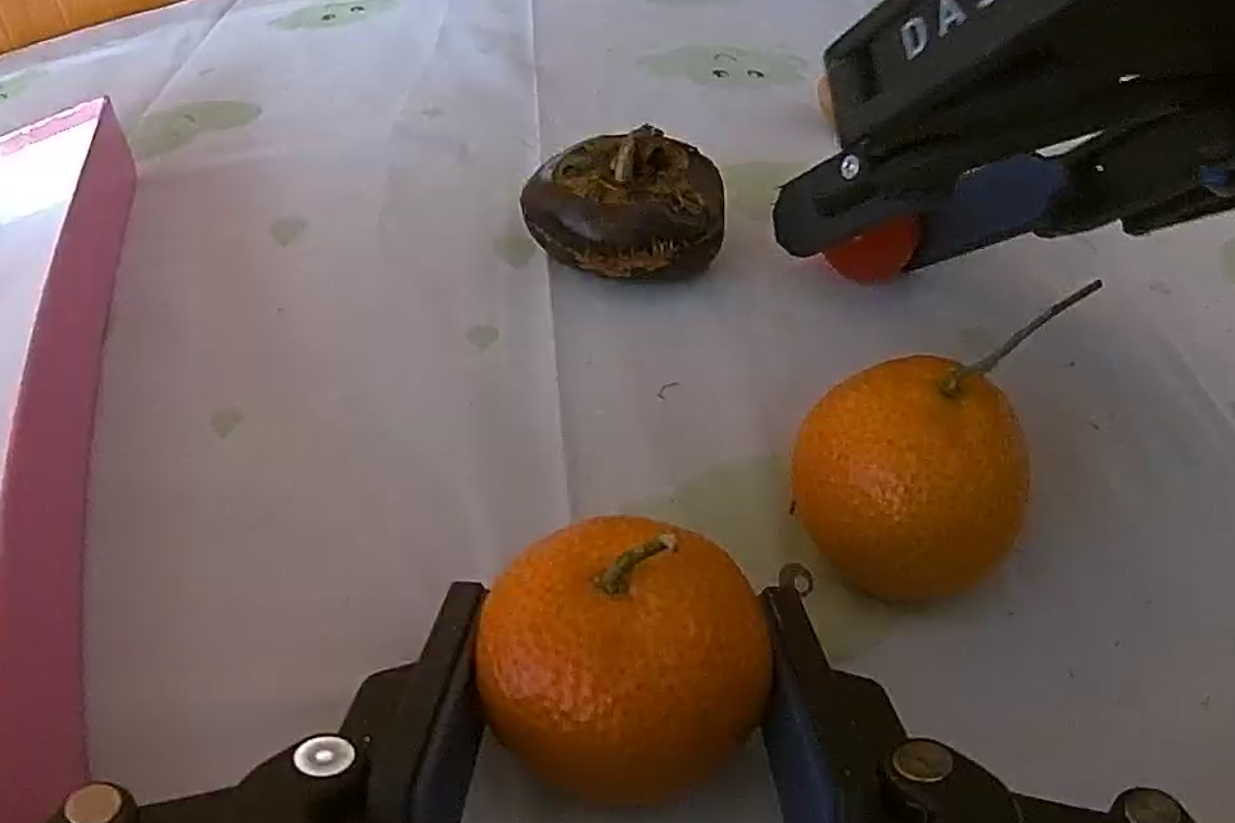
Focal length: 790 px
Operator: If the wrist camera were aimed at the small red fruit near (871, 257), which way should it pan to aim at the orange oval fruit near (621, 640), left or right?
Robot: left
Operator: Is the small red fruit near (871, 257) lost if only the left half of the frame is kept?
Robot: yes
